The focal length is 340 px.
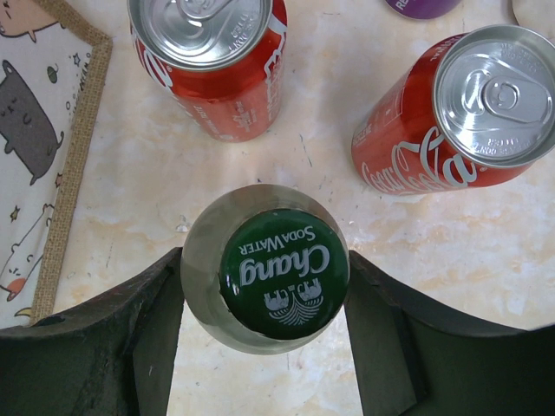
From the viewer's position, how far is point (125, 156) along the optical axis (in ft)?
0.786

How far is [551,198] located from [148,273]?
272 millimetres

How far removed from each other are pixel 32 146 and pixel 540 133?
23.9 centimetres

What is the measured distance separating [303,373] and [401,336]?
7.20 inches

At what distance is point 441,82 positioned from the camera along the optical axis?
0.417 feet

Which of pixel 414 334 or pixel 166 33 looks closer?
pixel 414 334

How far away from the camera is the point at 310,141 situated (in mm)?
240

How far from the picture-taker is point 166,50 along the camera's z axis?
128 mm

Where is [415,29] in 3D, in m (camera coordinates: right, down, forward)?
(0.099, -0.130, 0.241)

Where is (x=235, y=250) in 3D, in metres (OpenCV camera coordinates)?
(-0.011, 0.011, 0.093)

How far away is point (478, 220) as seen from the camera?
240 millimetres

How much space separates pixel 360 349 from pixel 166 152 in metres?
0.187

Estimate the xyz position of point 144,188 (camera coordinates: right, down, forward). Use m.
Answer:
(-0.094, -0.016, 0.239)

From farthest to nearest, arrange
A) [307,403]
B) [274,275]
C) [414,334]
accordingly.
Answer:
[307,403], [274,275], [414,334]

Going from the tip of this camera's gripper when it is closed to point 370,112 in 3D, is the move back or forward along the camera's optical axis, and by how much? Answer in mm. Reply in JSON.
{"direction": "forward", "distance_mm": 52}

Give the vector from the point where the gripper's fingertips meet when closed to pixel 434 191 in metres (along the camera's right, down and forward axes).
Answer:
(0.082, -0.030, 0.020)

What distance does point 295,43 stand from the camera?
241 mm

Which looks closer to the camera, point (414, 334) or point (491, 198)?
point (414, 334)

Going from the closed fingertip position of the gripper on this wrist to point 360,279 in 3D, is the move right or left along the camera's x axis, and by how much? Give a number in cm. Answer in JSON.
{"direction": "right", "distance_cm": 3.1}

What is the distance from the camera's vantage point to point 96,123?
0.785 feet

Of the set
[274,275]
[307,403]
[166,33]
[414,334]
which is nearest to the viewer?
[414,334]

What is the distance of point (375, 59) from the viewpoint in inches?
9.48

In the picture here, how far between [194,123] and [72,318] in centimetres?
18.4

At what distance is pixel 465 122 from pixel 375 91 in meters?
0.126

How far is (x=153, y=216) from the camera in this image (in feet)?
0.785

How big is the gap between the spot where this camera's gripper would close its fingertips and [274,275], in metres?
0.056

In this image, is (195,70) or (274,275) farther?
(195,70)
